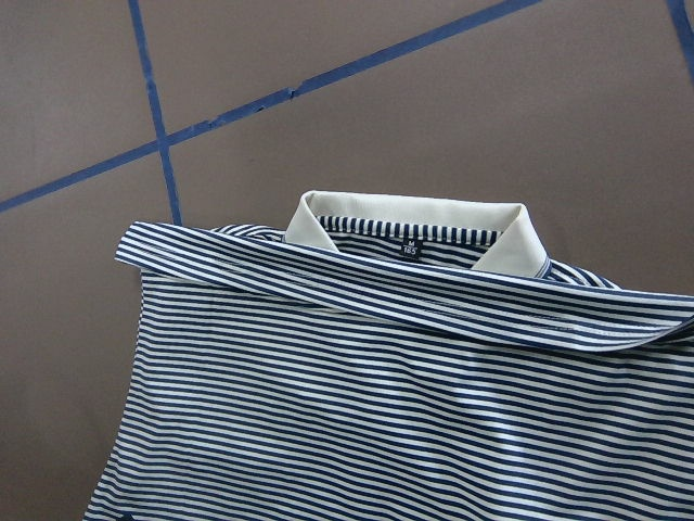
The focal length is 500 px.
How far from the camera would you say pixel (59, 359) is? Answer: 45.6cm
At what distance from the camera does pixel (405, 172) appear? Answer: 36.8cm
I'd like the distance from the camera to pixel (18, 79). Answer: 48.9cm
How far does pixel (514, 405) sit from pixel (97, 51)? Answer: 46.2cm
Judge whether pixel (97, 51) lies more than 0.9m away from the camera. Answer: No
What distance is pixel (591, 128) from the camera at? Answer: 33.1cm
